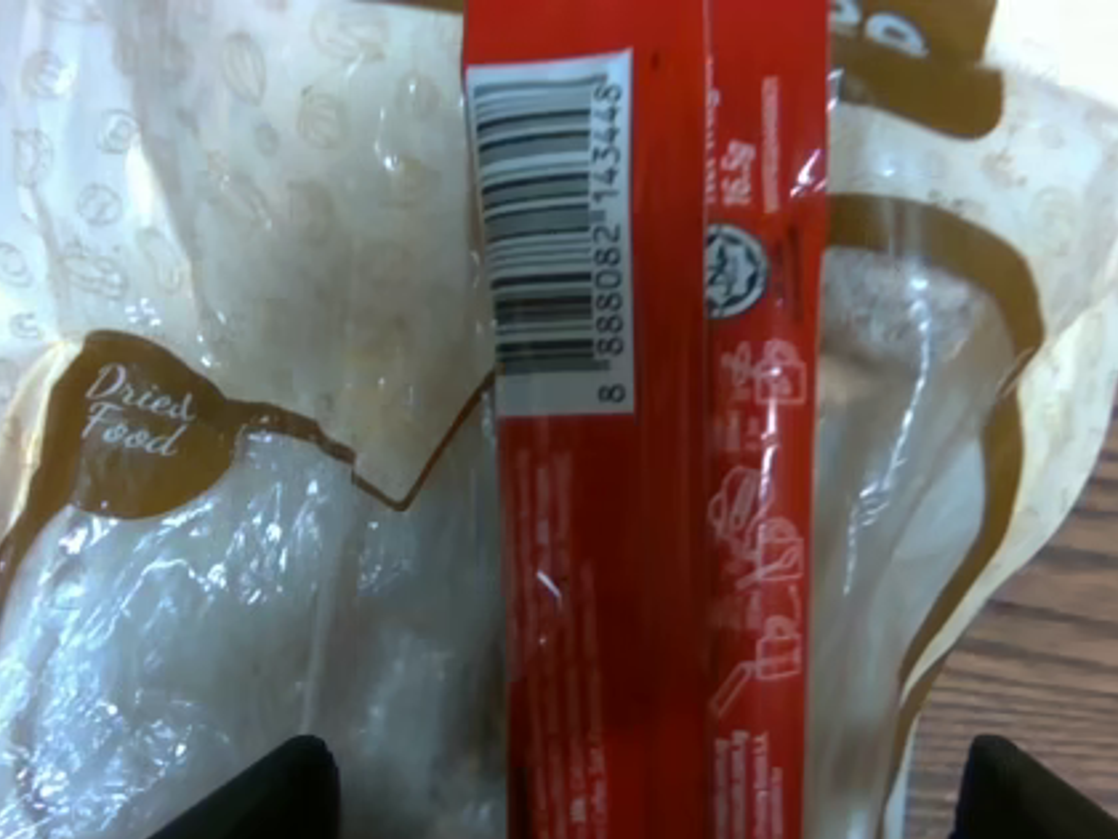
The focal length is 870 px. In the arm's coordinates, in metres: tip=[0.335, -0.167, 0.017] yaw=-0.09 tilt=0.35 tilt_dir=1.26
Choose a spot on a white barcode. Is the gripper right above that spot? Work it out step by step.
White barcode: pixel (547, 107)
Spot straight below the gripper: (628, 788)
Gap right in the image: about -0.009 m
Gap up in the image: about 0.068 m
Image right, in the arm's axes = (cos(yaw), sin(yaw)) = (cos(-0.09), sin(-0.09)) = (0.996, -0.090)
Image up, in the arm's axes = (-sin(yaw), cos(yaw)) = (0.090, 0.996)
Move = gap right * image right + gap up * image up = -0.009 * (0.996, -0.090) + 0.068 * (0.090, 0.996) = (-0.003, 0.069) m
New position = tip + move = (0.335, -0.167) + (-0.003, 0.069) = (0.332, -0.098) m
Distance to move = sqrt((-0.003)^2 + 0.069^2) = 0.069 m
Lined up (within 0.02 m)? 0.069 >= 0.02, so no
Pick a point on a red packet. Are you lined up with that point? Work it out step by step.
Red packet: pixel (653, 547)
Spot straight below the gripper: (628, 788)
Gap right in the image: about 0.000 m
Gap up in the image: about 0.029 m
Image right, in the arm's axes = (cos(yaw), sin(yaw)) = (cos(-0.09), sin(-0.09)) = (0.996, -0.090)
Image up, in the arm's axes = (-sin(yaw), cos(yaw)) = (0.090, 0.996)
Move = gap right * image right + gap up * image up = 0.000 * (0.996, -0.090) + 0.029 * (0.090, 0.996) = (0.003, 0.029) m
New position = tip + move = (0.335, -0.167) + (0.003, 0.029) = (0.338, -0.138) m
Distance to move = sqrt(0.003^2 + 0.029^2) = 0.029 m
Lined up (within 0.02 m)? 0.029 >= 0.02, so no
